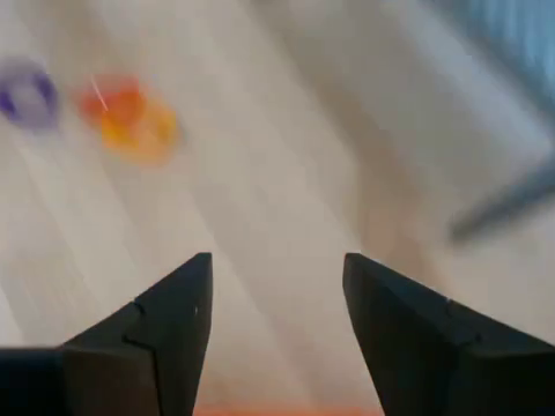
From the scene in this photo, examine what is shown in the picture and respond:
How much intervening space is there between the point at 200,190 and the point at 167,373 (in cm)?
23.5

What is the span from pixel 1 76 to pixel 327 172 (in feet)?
0.901

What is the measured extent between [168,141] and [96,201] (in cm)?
7.2

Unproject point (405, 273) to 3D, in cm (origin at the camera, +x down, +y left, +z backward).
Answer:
(5.3, -10.2, -31.1)

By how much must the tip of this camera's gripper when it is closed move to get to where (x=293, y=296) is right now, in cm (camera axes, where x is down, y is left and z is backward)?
(4.8, -0.9, -17.3)

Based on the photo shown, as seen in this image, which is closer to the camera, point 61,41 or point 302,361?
point 302,361

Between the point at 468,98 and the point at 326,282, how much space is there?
0.821 ft

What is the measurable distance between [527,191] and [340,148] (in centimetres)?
18.8

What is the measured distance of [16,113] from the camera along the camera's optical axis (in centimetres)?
27.2

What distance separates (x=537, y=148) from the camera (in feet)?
1.282

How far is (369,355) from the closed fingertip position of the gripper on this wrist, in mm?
32

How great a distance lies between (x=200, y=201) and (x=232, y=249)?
0.146ft

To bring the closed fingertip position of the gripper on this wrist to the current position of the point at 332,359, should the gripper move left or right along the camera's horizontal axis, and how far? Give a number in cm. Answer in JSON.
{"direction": "right", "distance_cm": 3.7}

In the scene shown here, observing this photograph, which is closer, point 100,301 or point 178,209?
point 100,301

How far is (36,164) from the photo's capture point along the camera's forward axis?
26.4cm

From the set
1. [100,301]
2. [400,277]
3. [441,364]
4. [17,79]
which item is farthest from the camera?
[17,79]

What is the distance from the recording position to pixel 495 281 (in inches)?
12.90

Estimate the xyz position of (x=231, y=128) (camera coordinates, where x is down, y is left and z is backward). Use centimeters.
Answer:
(-6.6, 3.8, -30.9)

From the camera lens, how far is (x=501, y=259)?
337 millimetres

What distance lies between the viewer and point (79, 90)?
0.952ft

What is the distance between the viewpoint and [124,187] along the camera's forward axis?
27.6 cm

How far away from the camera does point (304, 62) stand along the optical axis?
0.347 meters

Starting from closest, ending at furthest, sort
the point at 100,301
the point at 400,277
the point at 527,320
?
the point at 400,277 < the point at 100,301 < the point at 527,320

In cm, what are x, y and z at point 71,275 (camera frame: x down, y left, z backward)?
(4.6, 14.2, -24.6)

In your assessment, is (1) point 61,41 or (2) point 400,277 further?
(1) point 61,41

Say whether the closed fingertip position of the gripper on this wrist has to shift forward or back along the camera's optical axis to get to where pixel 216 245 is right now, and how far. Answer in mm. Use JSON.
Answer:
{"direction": "forward", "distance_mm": 172}

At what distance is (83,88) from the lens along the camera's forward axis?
0.957 ft
